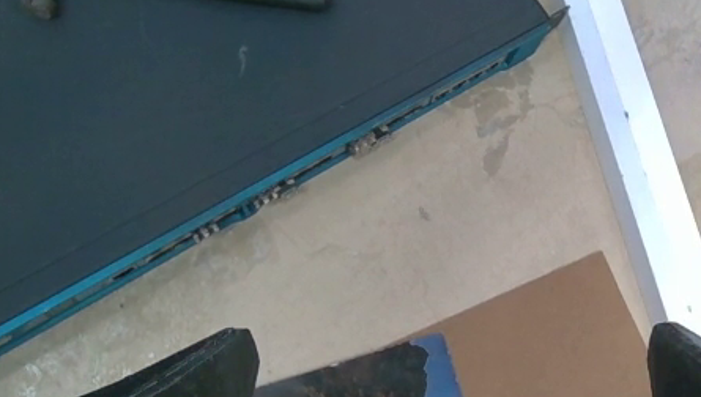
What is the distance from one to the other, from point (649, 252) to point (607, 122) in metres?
0.094

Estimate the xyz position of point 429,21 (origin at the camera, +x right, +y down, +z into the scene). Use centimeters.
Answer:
(5.1, -11.3, 43.6)

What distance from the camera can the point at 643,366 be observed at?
423 mm

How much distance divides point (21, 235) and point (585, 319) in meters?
0.332

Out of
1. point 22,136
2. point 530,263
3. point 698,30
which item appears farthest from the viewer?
point 698,30

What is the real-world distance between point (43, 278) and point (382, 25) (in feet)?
0.775

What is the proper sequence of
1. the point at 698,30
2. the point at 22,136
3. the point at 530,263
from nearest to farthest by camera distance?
the point at 22,136, the point at 530,263, the point at 698,30

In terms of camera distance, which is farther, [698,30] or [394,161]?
[698,30]

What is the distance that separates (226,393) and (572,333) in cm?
34.2

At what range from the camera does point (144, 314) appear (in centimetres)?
42.5

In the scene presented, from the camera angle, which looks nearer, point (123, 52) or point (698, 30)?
point (123, 52)

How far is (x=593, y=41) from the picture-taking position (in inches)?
18.11

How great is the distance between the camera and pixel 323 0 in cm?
42.5

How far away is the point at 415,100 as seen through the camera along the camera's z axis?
422mm

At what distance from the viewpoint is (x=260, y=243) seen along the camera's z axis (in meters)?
0.439

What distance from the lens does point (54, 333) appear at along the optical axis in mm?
421

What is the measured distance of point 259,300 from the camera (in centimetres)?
43.0

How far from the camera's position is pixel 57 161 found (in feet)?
1.320

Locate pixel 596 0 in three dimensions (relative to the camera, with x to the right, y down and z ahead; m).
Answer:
(0.177, -0.144, 0.470)

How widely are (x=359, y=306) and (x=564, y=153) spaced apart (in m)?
0.178

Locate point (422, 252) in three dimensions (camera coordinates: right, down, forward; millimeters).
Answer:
(48, 35, 440)

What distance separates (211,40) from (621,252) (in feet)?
0.972
